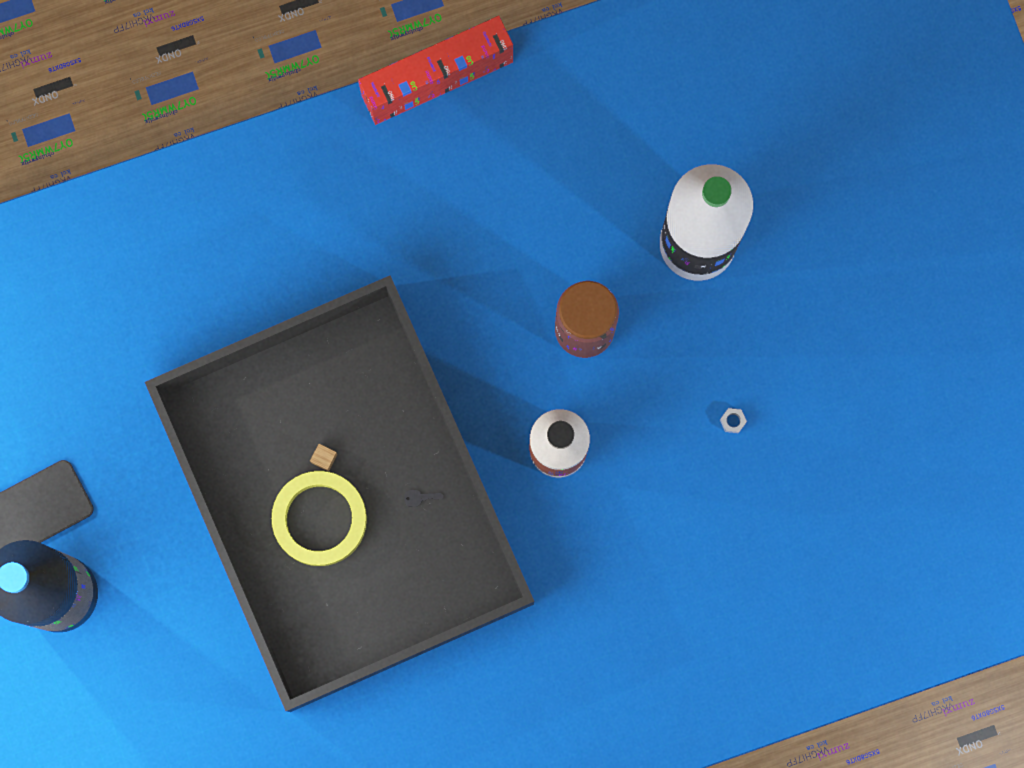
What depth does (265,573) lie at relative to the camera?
3.243 meters

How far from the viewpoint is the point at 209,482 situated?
3257 millimetres

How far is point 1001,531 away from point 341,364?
2.545ft

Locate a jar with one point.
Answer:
[586,319]

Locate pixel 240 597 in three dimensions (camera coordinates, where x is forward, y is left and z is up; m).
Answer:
(3.168, 0.301, -0.236)

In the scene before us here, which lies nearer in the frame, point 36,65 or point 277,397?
point 277,397

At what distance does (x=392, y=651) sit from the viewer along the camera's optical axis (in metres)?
3.232

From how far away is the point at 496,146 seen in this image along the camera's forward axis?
330.9 centimetres

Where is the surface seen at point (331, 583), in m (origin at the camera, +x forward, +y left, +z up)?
(3.242, 0.205, -0.226)

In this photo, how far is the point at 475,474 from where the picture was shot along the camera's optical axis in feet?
10.452

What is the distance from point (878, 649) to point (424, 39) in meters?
1.364

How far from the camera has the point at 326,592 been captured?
10.632 feet

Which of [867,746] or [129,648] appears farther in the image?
[867,746]

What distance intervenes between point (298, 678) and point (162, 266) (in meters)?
0.498

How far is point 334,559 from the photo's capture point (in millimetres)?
3222

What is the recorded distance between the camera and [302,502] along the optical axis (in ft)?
10.675

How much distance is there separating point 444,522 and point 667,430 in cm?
27.5

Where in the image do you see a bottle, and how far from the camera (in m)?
[45, 587], 2.982 m

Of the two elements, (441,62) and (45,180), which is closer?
(441,62)
